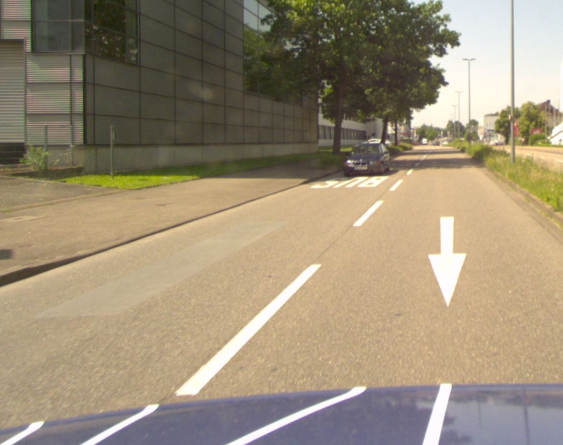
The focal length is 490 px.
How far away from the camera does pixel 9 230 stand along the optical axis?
436 inches

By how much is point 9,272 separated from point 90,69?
45.9 feet

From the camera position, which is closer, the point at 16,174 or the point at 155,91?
the point at 16,174

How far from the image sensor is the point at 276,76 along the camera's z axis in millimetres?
29659

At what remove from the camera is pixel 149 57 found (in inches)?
920

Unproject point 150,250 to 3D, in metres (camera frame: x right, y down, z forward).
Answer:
(-1.88, 0.38, 9.13)

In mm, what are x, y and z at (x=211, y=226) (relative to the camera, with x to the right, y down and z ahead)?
(-1227, 32, 11056)

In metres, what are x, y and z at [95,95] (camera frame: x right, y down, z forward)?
(-6.34, -4.79, 20.62)

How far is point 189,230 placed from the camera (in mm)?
10788

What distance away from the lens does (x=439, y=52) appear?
1134 inches

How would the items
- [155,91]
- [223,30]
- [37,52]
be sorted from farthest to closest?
[223,30], [155,91], [37,52]

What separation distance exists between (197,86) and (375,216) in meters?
19.2

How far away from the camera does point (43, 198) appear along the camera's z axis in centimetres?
1474

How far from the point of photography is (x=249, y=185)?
17993mm

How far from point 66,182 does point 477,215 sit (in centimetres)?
1381

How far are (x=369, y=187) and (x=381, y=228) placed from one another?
25.0ft

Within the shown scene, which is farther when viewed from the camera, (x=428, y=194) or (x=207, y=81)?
(x=207, y=81)

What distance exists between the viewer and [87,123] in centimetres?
2033

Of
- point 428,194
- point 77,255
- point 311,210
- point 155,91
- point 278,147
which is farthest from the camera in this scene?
point 278,147

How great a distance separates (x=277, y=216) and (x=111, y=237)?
10.3ft

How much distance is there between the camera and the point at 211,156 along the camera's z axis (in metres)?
29.4

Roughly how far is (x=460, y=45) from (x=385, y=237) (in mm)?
23924

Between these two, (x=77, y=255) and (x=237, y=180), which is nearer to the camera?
(x=77, y=255)
